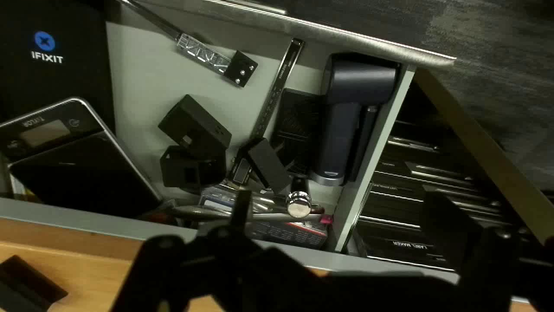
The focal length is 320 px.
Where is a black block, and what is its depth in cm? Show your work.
Location: (189, 125)
Opposite edges: (171, 109), (221, 154)
Size in the image = sqrt((221 - 171)**2 + (154 - 109)**2) = 67 px
Physical size ~ 8.3 cm
Distance from the camera = focal length * physical size / size in the image = 320 * 8.3 / 67 = 39.6 cm
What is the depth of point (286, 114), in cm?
43.4
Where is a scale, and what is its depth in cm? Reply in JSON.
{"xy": [72, 165], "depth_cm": 43.1}
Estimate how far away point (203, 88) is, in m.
0.42
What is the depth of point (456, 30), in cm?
116.1
